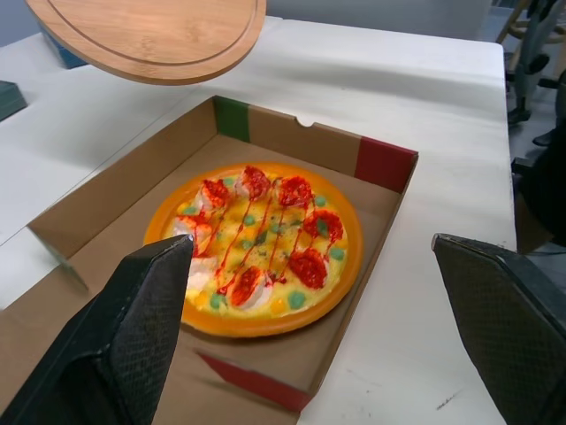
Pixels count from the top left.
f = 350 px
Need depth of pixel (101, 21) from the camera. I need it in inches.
About 10.2 in from the camera.
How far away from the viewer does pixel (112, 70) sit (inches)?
I'd say 9.9 in.
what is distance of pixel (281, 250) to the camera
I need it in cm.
Estimated at 25.9 cm.
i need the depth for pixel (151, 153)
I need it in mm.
Its depth is about 326 mm.
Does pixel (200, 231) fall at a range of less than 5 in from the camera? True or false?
False.
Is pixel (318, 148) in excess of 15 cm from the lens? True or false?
True.
